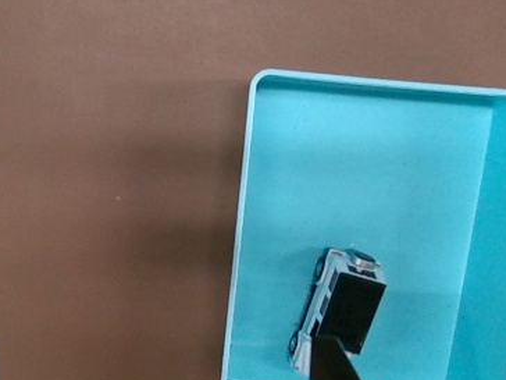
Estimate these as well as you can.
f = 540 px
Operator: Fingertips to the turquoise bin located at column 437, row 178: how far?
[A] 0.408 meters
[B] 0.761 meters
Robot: A
